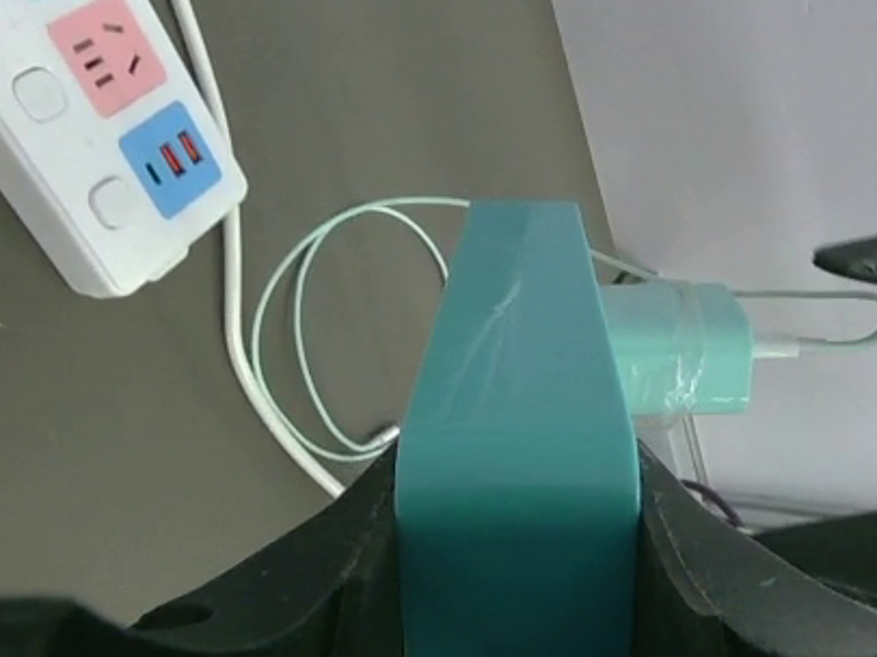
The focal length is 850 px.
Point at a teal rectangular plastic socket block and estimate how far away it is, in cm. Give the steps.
Position in the image: (515, 448)
Edge pixels: (398, 468), (636, 468)
Size in pixels = 636 - 398 = 238 px
True size ≈ 3.1 cm
Distance from the camera = focal length · true size / size in pixels = 850 · 3.1 / 238 = 11.1 cm
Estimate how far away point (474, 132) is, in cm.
54.3
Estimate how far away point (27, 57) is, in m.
0.272
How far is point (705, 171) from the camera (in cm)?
70.5
